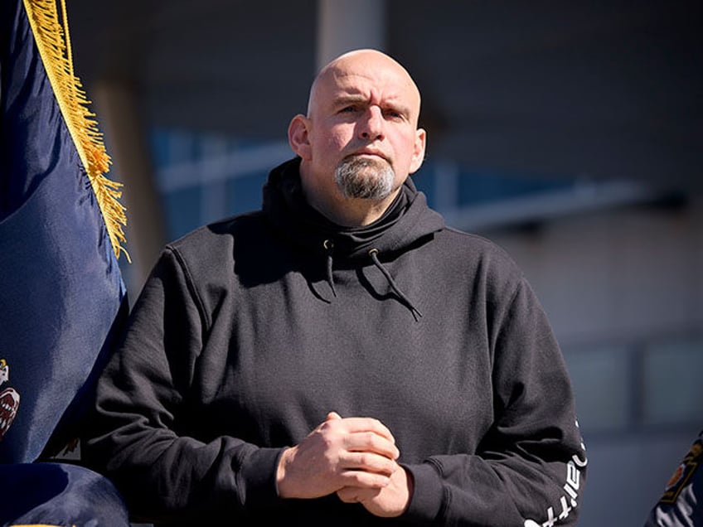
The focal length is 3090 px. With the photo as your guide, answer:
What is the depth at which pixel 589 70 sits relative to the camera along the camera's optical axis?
26578mm

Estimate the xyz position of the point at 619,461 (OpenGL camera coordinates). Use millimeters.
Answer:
(3336, -2470, -38406)

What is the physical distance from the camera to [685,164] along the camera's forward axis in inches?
1308

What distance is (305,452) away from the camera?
24.3ft

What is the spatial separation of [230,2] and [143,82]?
5516 millimetres

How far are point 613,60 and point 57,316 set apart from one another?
18.0m

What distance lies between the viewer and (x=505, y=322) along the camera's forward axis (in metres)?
8.27

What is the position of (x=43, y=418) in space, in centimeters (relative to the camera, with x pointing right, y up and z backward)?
(-81, -41, -812)

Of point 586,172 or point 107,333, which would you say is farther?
point 586,172

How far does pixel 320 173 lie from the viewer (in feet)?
27.6

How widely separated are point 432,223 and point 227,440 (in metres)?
1.12

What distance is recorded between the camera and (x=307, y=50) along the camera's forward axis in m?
26.7

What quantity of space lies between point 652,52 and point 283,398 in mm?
17925

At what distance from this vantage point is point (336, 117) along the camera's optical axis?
27.5ft

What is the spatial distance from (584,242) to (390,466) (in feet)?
107

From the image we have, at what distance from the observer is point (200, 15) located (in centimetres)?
2516

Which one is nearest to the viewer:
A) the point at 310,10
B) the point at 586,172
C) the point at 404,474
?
the point at 404,474

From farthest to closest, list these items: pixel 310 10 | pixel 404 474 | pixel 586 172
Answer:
pixel 586 172 > pixel 310 10 > pixel 404 474

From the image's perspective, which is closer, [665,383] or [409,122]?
[409,122]

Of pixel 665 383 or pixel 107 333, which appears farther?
pixel 665 383

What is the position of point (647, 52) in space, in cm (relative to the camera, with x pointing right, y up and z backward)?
(244, 174, -2542)

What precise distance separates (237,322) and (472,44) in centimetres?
1757

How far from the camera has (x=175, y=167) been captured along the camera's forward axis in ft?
164
